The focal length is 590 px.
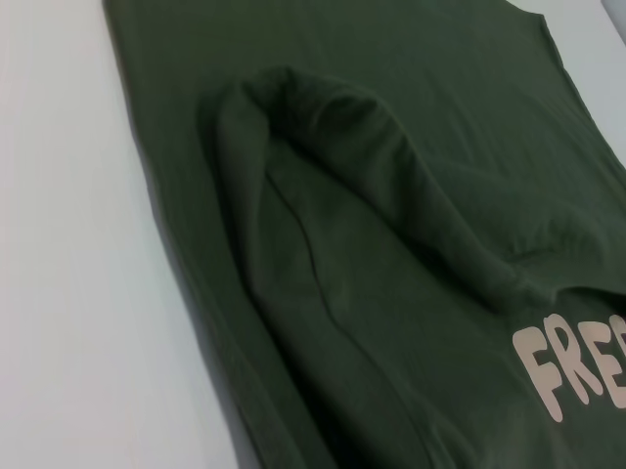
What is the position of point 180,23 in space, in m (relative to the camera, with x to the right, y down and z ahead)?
(-0.054, -0.093, 0.259)

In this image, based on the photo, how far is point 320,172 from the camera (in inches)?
10.85

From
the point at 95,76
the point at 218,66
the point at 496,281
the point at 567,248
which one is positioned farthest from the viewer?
the point at 567,248

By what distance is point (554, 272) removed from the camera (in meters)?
0.379

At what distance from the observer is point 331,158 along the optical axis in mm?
278

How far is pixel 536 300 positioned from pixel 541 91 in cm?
27.4

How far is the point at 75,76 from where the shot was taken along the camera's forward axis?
0.692 ft

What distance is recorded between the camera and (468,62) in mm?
461

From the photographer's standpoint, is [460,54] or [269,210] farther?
[460,54]

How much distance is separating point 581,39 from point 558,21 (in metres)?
0.058

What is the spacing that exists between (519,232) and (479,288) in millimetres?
78

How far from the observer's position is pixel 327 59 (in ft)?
1.074

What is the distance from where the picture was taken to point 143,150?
0.699 feet

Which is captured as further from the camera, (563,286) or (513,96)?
(513,96)

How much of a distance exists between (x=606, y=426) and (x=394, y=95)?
0.732ft

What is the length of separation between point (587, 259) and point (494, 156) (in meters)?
0.099

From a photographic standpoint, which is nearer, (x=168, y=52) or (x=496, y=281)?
(x=168, y=52)

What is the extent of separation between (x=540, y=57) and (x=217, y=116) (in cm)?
45.9

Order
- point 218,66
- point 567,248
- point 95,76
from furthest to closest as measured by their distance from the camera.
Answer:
1. point 567,248
2. point 218,66
3. point 95,76

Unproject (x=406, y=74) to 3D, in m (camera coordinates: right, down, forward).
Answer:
(0.064, -0.105, 0.384)

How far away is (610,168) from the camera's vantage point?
556 millimetres

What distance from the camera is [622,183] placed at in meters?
0.553

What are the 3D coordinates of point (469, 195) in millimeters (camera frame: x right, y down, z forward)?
(96, -25, 354)
